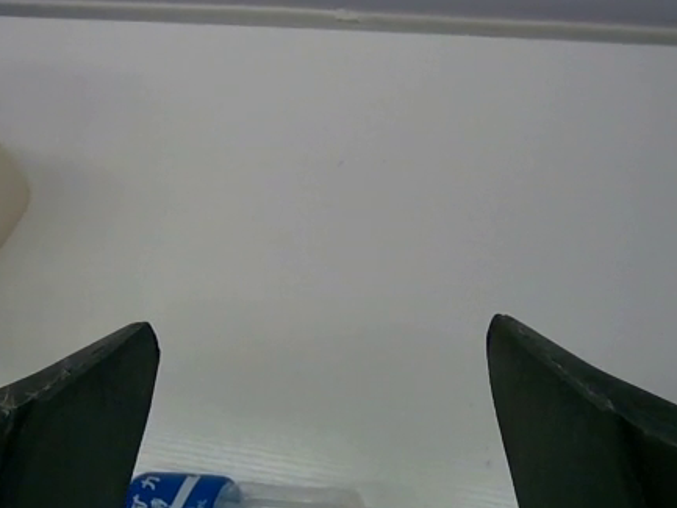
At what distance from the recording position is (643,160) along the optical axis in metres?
0.572

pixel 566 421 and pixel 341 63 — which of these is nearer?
pixel 566 421

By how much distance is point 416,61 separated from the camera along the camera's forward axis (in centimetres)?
66.6

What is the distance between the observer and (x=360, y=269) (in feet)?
1.799

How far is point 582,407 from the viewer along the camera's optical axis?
3.51 inches

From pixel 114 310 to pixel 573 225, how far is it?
1.365 feet

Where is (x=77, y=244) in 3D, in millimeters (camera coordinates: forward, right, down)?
(595, -252, -9)

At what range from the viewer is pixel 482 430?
46.8 centimetres

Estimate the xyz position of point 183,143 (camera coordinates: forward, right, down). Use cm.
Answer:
(64.4, -16.1, -11.6)

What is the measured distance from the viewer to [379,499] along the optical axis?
17.82 inches

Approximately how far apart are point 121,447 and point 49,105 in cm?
66.8

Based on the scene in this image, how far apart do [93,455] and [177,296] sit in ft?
1.496

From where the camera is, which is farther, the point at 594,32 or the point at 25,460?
the point at 594,32

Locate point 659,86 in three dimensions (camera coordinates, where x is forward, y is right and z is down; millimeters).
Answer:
(614, 322, -168)

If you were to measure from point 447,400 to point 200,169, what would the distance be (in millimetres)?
332

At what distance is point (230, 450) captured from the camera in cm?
48.4

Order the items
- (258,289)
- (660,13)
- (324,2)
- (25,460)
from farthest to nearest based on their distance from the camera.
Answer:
(324,2) > (660,13) > (258,289) > (25,460)

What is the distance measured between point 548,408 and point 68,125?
68.2cm

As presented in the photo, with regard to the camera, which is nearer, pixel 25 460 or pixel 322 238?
pixel 25 460

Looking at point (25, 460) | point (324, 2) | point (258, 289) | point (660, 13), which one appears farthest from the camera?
point (324, 2)

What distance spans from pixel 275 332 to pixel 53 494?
1.418 ft

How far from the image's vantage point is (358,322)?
1.715 ft

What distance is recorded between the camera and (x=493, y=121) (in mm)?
613
